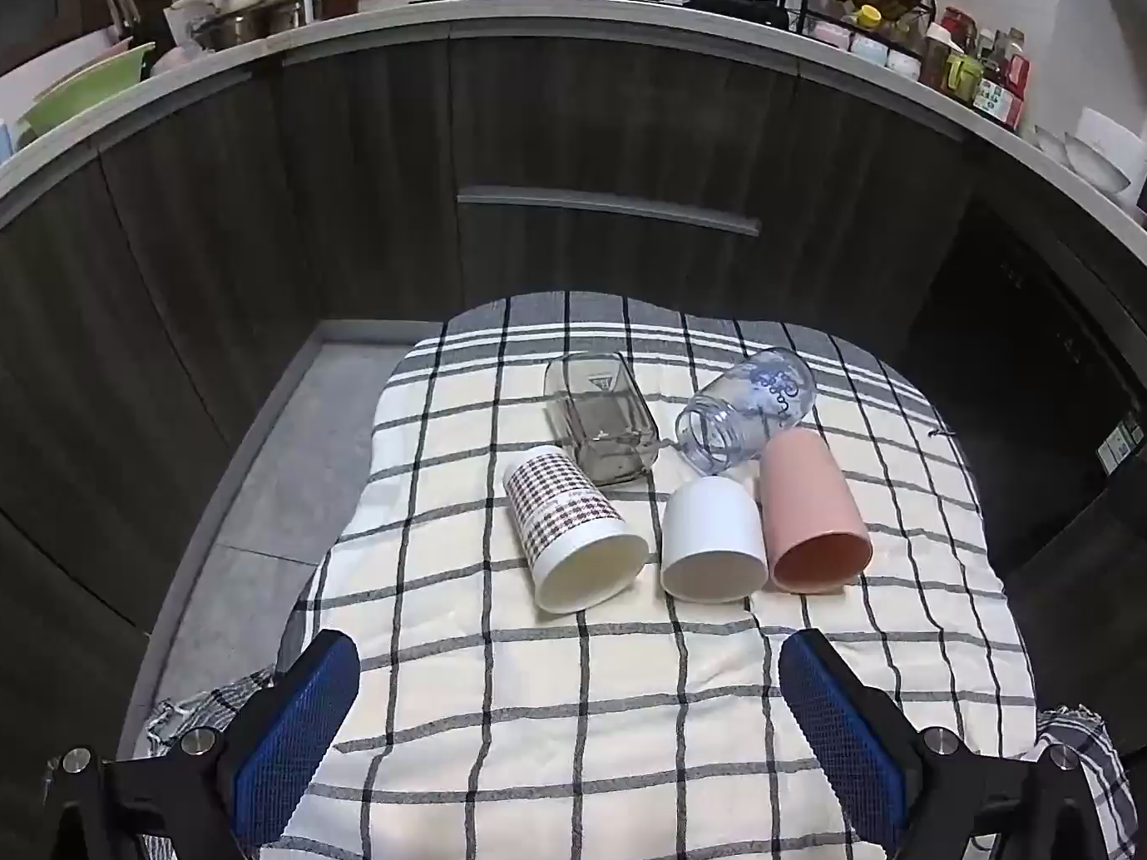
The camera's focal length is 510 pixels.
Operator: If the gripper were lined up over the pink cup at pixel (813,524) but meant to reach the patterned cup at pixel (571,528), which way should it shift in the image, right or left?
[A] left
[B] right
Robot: [A]
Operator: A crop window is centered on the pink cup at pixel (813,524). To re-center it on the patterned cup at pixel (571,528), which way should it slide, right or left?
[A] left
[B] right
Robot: [A]
